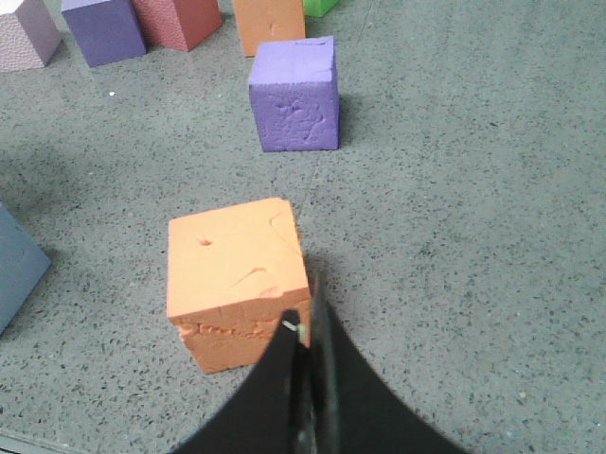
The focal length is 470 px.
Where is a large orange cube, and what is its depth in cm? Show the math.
Pixel: (237, 269)
Edges: (166, 301), (304, 271)
Span in the image = √((304 − 166)² + (301 − 271)²) = 141 px
Actual span ≈ 6.3 cm
Distance from the camera = focal length × actual span / span in the image = 470 × 6.3 / 141 = 21.0 cm
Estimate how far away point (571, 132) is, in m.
0.337
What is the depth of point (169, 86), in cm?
44.3
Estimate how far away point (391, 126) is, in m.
0.365
